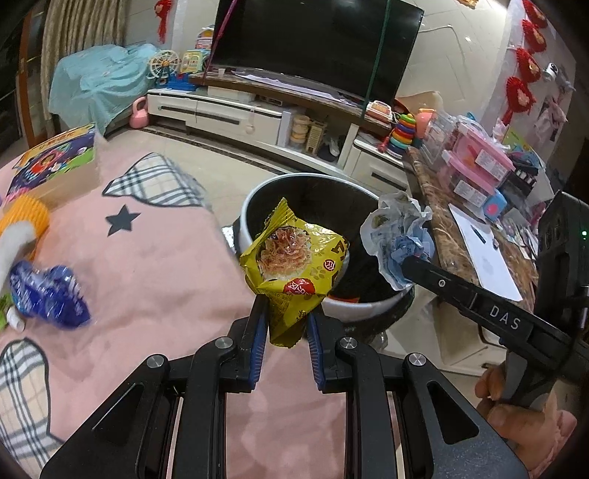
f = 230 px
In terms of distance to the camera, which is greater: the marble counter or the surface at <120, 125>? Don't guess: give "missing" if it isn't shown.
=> surface at <120, 125>
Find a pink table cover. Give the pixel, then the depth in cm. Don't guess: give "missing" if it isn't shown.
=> <154, 258>, 19.0 centimeters
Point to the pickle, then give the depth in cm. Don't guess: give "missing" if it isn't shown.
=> missing
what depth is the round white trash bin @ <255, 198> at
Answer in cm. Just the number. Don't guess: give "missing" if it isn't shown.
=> 24.7
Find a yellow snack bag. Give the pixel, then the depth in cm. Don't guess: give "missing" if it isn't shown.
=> <295, 265>, 10.4 centimeters
